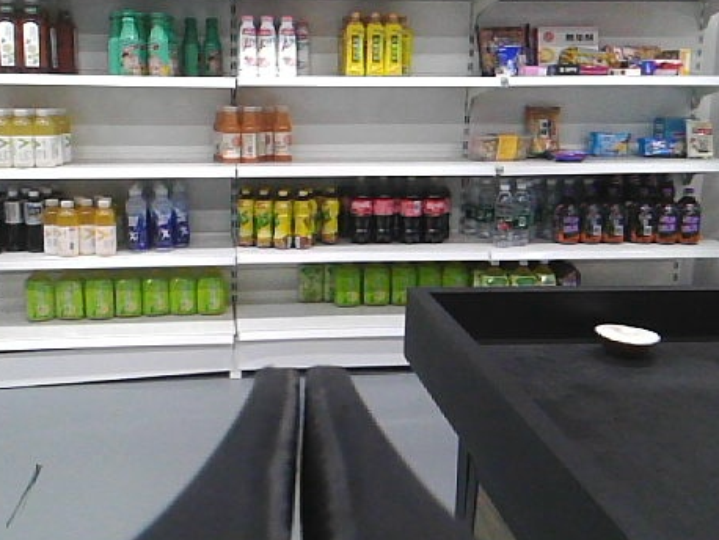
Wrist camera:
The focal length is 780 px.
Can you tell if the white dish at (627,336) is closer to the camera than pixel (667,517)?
no
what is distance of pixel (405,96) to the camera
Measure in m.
It's roughly 2.863 m from the lens.
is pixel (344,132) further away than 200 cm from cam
yes
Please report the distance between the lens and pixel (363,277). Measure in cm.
Estimated at 287.2 cm.
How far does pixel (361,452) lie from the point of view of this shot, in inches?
Around 3.6 in.
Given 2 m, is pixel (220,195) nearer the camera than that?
no
